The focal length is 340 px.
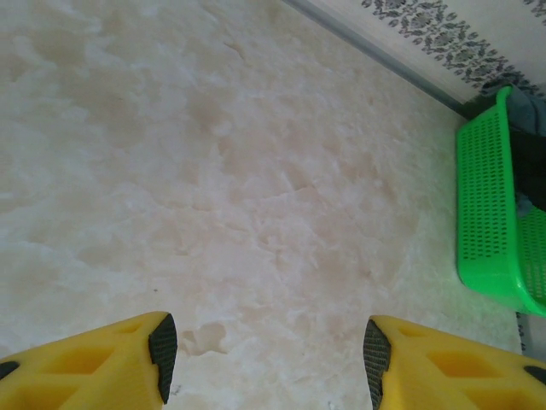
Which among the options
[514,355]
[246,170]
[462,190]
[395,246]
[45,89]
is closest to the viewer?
[514,355]

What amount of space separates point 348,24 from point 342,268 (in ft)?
1.224

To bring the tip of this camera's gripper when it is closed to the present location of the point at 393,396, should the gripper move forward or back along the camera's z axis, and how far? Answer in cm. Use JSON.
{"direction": "back", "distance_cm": 2.0}

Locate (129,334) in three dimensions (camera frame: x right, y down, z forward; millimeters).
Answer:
(-32, 29, 76)

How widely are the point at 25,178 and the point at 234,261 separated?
18.2 centimetres

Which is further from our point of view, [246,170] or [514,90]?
[514,90]

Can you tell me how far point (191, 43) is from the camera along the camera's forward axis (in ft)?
1.157

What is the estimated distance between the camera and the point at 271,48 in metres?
0.415

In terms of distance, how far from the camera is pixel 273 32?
423mm

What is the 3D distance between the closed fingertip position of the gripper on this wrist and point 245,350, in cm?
23.5

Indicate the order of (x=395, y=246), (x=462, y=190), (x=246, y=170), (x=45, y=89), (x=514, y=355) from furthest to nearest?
(x=462, y=190) > (x=395, y=246) > (x=246, y=170) > (x=45, y=89) > (x=514, y=355)

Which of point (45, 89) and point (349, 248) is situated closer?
point (45, 89)

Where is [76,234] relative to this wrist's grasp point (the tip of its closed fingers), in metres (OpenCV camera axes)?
(-0.147, -0.014, 0.162)

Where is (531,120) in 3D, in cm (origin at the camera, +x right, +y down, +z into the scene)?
(47.0, -15.7, 59.1)

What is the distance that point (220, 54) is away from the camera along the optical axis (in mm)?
370

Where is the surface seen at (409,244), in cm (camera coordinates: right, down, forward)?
(20.2, 5.2, 47.5)

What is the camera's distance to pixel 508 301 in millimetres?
509

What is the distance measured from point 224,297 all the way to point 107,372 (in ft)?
0.831

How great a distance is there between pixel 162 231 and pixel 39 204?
0.304 feet

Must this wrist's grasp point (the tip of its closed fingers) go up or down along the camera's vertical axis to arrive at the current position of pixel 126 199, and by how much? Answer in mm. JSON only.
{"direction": "up", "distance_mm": 41}

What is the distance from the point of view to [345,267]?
15.63 inches

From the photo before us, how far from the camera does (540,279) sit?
1.963 ft

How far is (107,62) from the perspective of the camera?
29.9cm

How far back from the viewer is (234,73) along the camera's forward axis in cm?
37.4

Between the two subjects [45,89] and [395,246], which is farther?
[395,246]

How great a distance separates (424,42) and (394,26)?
0.213ft

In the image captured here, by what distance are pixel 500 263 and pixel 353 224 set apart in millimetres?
214
